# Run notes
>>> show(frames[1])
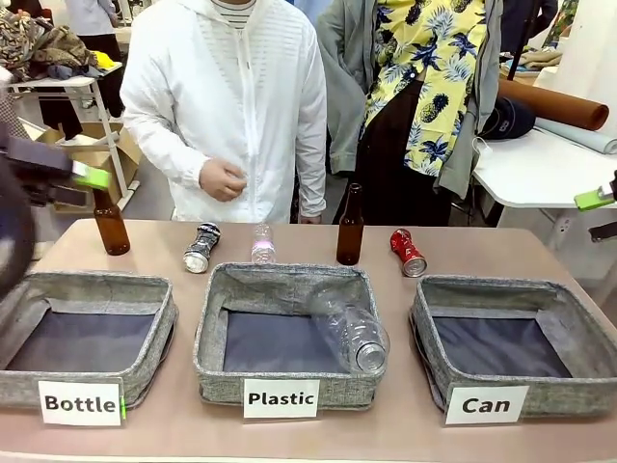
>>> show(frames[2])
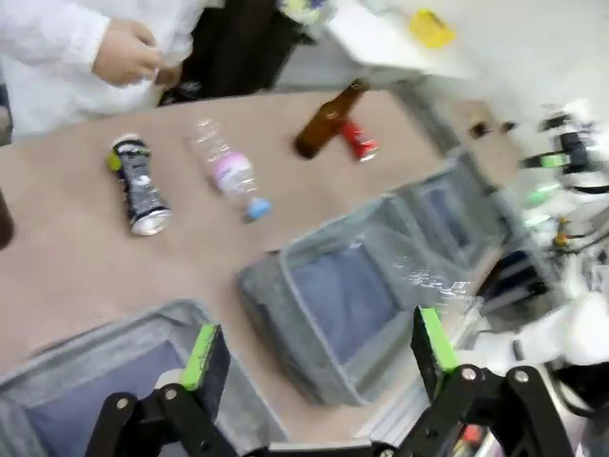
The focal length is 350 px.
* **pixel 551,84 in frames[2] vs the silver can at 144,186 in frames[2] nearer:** The silver can at 144,186 in frames[2].
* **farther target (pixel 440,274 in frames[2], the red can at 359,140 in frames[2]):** The red can at 359,140 in frames[2].
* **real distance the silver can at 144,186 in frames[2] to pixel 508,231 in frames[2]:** 178 cm.
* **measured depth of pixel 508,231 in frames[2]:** 163 cm.
